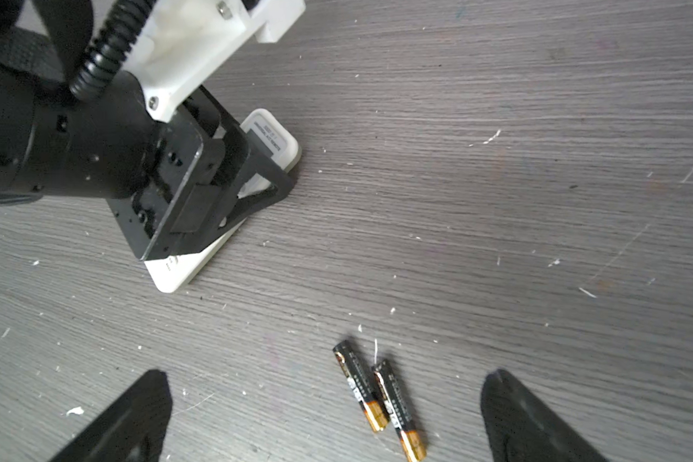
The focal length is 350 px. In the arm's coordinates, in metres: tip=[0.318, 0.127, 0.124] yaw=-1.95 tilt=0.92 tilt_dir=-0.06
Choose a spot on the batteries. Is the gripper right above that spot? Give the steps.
Batteries: pixel (361, 389)
Spot straight below the gripper: (404, 363)
Gap right in the image ≈ -0.022 m
Gap up in the image ≈ -0.012 m
Image right, in the arm's axes = (cos(yaw), sin(yaw)) = (cos(-1.95), sin(-1.95)) = (-0.370, -0.929)
Image up, in the arm's axes = (-sin(yaw), cos(yaw)) = (0.929, -0.370)
Move = gap right × image right + gap up × image up = -0.022 × (-0.370, -0.929) + (-0.012) × (0.929, -0.370) = (-0.003, 0.025) m
Target = tip + move = (0.318, 0.127) + (-0.003, 0.025) = (0.315, 0.152) m
Length of the move = √((-0.003)² + 0.025²) = 0.025 m
Lined up (within 0.02 m)? 0.025 ≥ 0.02, so no
